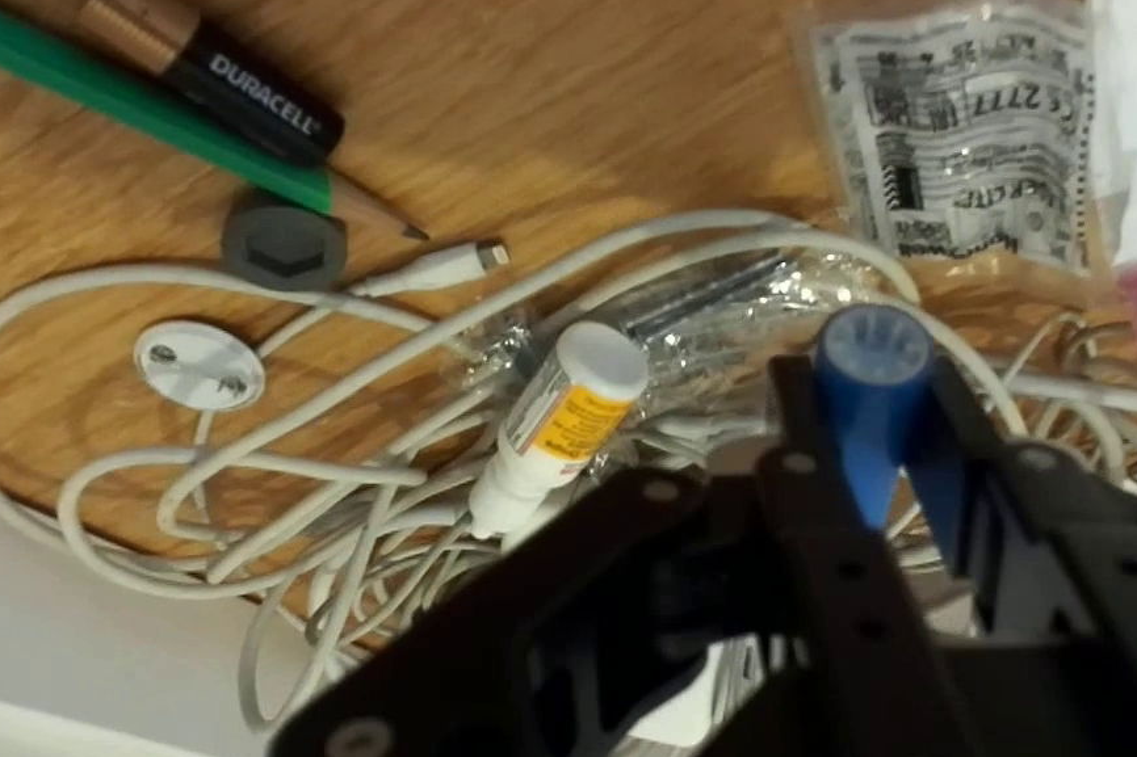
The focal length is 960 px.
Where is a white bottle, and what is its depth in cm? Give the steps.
Position in the image: (579, 395)
Edge pixels: (511, 410), (589, 461)
Span in pixels = √((589 - 511)² + (461 - 410)²) = 93 px
Physical span ≈ 2.5 cm
Depth = focal length · physical span / span in pixels = 960 · 2.5 / 93 = 25.8 cm
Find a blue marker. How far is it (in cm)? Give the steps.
Position in the image: (876, 353)
Edge pixels: (820, 398), (912, 426)
Span in pixels = √((912 - 820)² + (426 - 398)²) = 96 px
Physical span ≈ 1.6 cm
Depth = focal length · physical span / span in pixels = 960 · 1.6 / 96 = 16.0 cm
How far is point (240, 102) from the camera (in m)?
0.185
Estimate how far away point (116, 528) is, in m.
0.296
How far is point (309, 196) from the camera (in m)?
0.208
